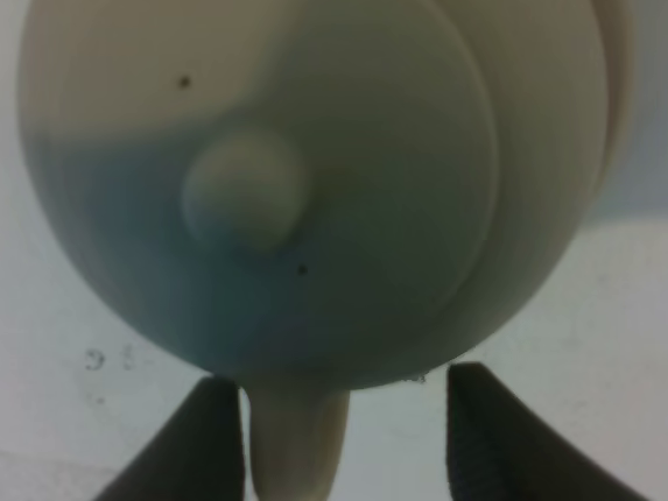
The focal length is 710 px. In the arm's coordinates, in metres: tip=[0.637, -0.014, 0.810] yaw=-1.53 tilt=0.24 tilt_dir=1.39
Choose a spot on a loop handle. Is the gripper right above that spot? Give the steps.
Loop handle: pixel (296, 442)
Where the gripper would land: (325, 399)
Gap right in the picture ≈ -0.002 m
Gap up in the picture ≈ 0.000 m
Picture right, in the arm's axes = (cos(yaw), sin(yaw)) = (cos(-1.53), sin(-1.53)) = (0.041, -0.999)
Picture up, in the arm's axes = (-sin(yaw), cos(yaw)) = (0.999, 0.041)
Move = gap right * picture right + gap up * picture up = -0.002 * (0.041, -0.999) + 0.000 * (0.999, 0.041) = (0.000, 0.002) m
New position = tip + move = (0.637, -0.014) + (0.000, 0.002) = (0.637, -0.012) m
Length of the move = sqrt(0.000^2 + 0.002^2) = 0.002 m
Lined up (within 0.02 m)? 0.002 < 0.02, so yes
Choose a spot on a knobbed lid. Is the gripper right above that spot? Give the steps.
Knobbed lid: pixel (244, 193)
Where the gripper would land: (325, 399)
Gap right in the picture ≈ -0.006 m
Gap up in the picture ≈ 0.043 m
Picture right, in the arm's axes = (cos(yaw), sin(yaw)) = (cos(-1.53), sin(-1.53)) = (0.041, -0.999)
Picture up, in the arm's axes = (-sin(yaw), cos(yaw)) = (0.999, 0.041)
Move = gap right * picture right + gap up * picture up = -0.006 * (0.041, -0.999) + 0.043 * (0.999, 0.041) = (0.043, 0.008) m
New position = tip + move = (0.637, -0.014) + (0.043, 0.008) = (0.680, -0.006) m
Length of the move = sqrt(0.043^2 + 0.008^2) = 0.044 m
Lined up (within 0.02 m)? 0.044 >= 0.02, so no
